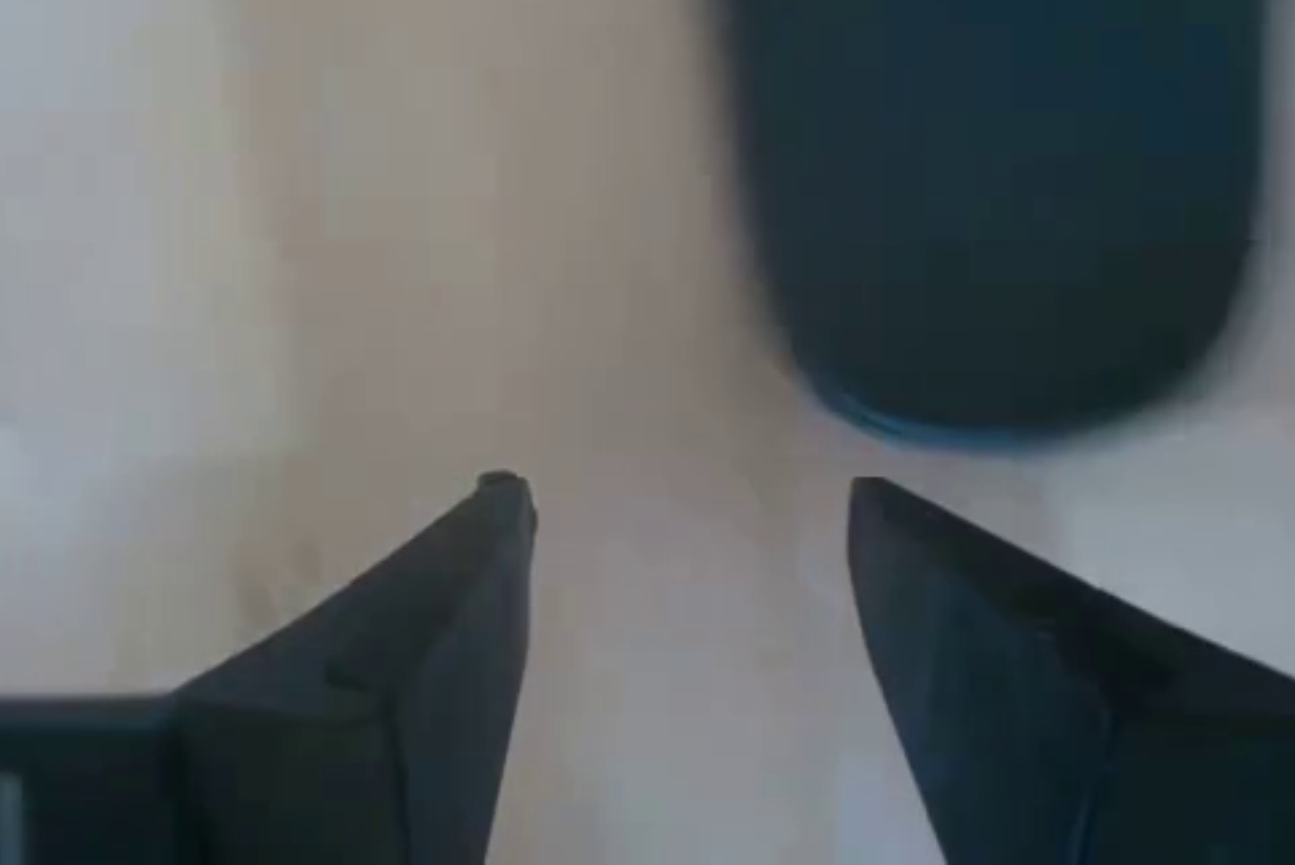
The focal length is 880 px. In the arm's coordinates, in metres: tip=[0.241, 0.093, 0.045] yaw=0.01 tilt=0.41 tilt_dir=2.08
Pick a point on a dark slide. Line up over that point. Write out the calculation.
Dark slide: at (997, 44)
Going straight down, the gripper lands at: (740, 478)
Offset right in the image ≈ 0.045 m
Offset up in the image ≈ 0.078 m
Image right, in the arm's axes = (cos(yaw), sin(yaw)) = (cos(0.01), sin(0.01)) = (1.000, 0.010)
Image up, in the arm's axes = (-sin(yaw), cos(yaw)) = (-0.010, 1.000)
Move = offset right × image right + offset up × image up = 0.045 × (1.000, 0.010) + 0.078 × (-0.010, 1.000) = (0.044, 0.078) m
New position = tip + move = (0.241, 0.093) + (0.044, 0.078) = (0.285, 0.171) m
Distance to move = √(0.044² + 0.078²) = 0.090 m
Already lined up (within 0.02 m)? 0.090 ≥ 0.02, so no
